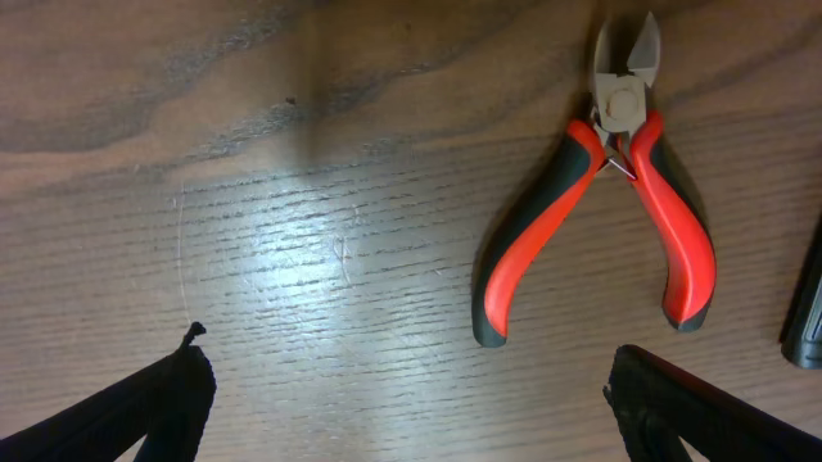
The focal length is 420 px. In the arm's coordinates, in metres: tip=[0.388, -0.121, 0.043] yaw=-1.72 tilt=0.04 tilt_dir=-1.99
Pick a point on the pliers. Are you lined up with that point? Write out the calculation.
Pliers: pixel (609, 139)
Going straight down, the gripper lands at: (401, 262)
Gap right in the image ≈ 0.058 m
Gap up in the image ≈ 0.045 m
Image right, in the arm's axes = (cos(yaw), sin(yaw)) = (cos(-1.72), sin(-1.72)) = (-0.149, -0.989)
Image up, in the arm's axes = (-sin(yaw), cos(yaw)) = (0.989, -0.149)
Move = gap right * image right + gap up * image up = 0.058 * (-0.149, -0.989) + 0.045 * (0.989, -0.149) = (0.036, -0.064) m
Goal = tip + move = (0.388, -0.121) + (0.036, -0.064) = (0.424, -0.185) m
Distance to move = sqrt(0.036^2 + (-0.064)^2) = 0.073 m
Lined up (within 0.02 m)? 0.073 >= 0.02, so no
